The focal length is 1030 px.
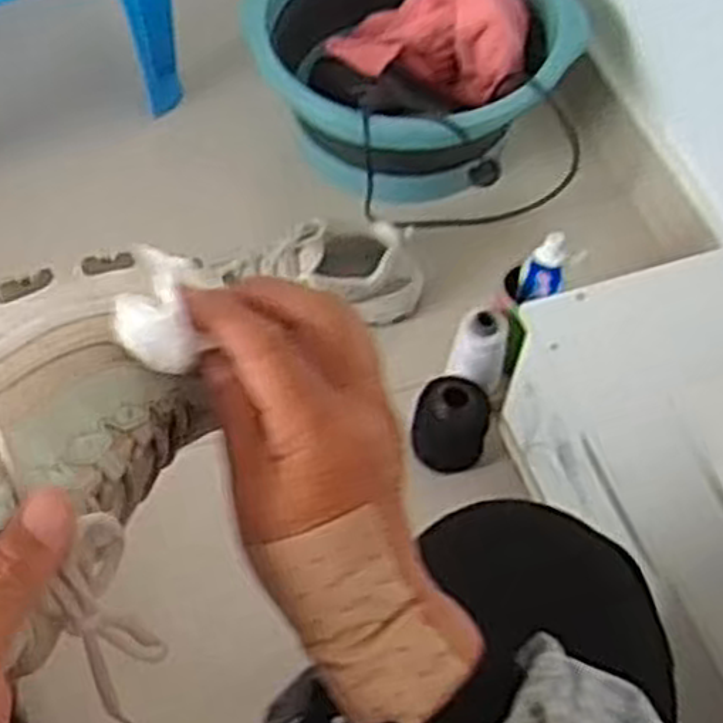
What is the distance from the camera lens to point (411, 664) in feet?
1.17

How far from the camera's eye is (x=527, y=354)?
2.994 ft

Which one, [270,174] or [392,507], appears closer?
[392,507]

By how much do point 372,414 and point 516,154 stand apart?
86.3 centimetres

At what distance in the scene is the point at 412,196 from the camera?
115.2 centimetres

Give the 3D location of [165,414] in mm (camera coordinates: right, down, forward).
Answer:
(-76, 20, 395)

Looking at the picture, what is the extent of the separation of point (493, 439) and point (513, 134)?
1.191 ft

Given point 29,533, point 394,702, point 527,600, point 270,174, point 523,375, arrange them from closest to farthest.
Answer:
point 29,533, point 394,702, point 527,600, point 523,375, point 270,174

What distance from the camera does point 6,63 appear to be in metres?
1.35

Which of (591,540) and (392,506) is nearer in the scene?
(392,506)

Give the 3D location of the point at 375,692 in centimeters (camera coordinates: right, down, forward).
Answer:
(0.4, 11.2, 35.7)

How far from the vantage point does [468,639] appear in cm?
37.8

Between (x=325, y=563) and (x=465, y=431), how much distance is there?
669 mm

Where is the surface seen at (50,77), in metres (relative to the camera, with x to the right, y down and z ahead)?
(-0.439, -0.403, 1.404)

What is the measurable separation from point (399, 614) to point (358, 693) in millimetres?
30

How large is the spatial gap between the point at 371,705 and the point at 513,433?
65.3 centimetres

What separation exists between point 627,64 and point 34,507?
1.03 metres

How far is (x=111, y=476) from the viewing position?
0.37 metres

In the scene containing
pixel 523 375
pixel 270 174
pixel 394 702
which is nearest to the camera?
pixel 394 702

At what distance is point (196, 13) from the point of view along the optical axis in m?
1.79

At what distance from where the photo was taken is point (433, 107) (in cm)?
123.7

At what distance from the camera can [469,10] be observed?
1152mm

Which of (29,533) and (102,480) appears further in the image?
(102,480)
